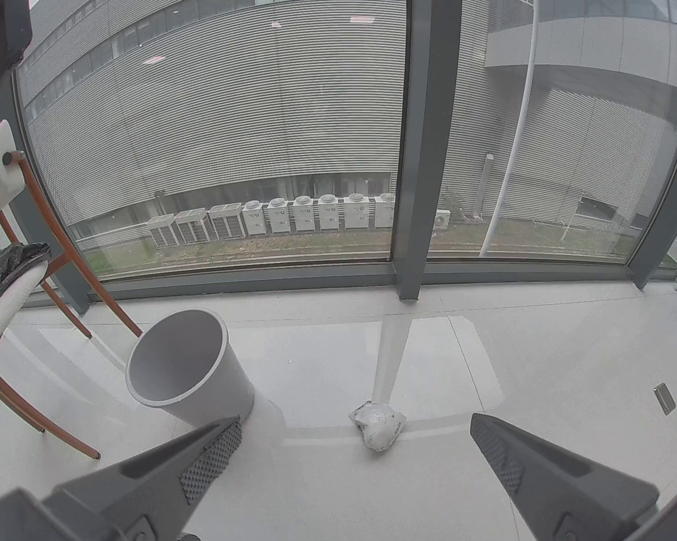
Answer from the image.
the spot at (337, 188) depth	76 centimeters
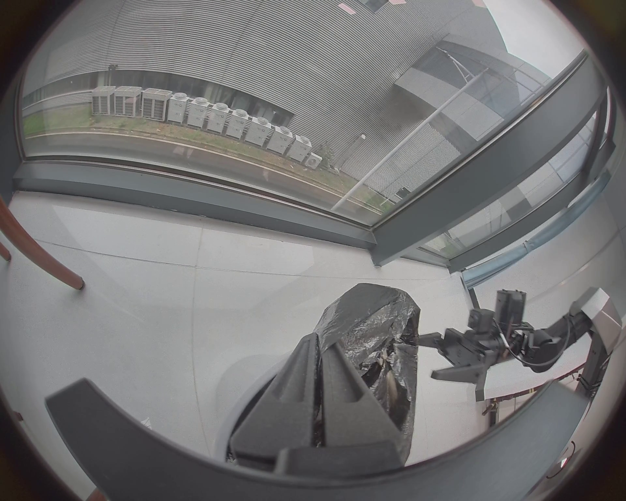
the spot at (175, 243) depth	32 centimeters
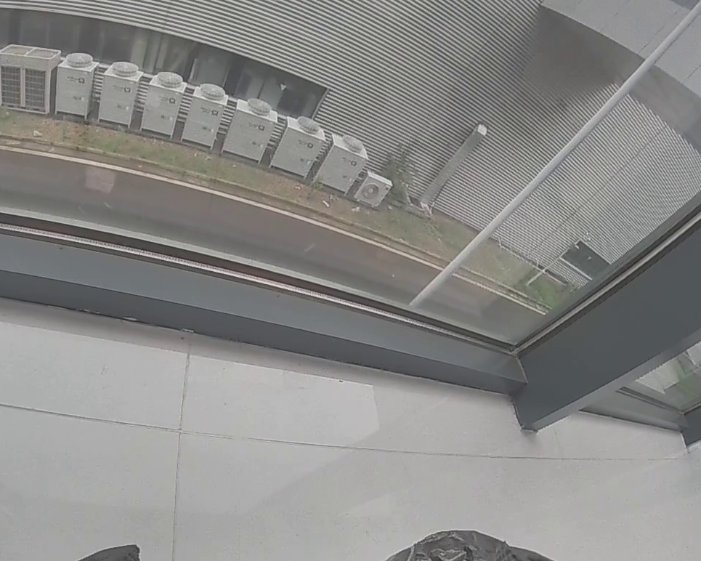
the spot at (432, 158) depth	46 centimeters
